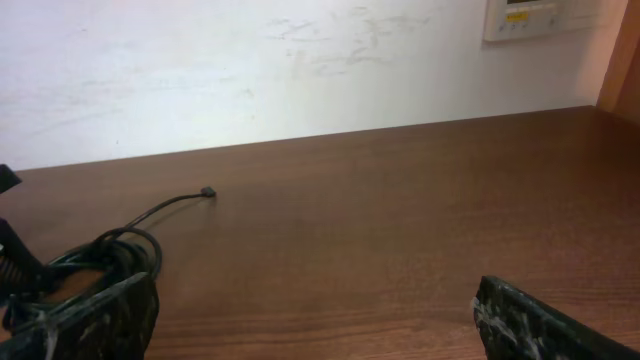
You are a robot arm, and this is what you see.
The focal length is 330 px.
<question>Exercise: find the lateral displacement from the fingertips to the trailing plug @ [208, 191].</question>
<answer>Left by 16.0 centimeters</answer>
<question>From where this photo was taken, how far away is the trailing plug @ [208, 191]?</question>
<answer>47.0 centimeters</answer>
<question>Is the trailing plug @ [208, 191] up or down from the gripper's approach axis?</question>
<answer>Down</answer>
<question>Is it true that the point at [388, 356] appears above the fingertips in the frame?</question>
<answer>No</answer>
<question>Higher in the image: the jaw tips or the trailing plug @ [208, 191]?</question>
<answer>The trailing plug @ [208, 191]</answer>
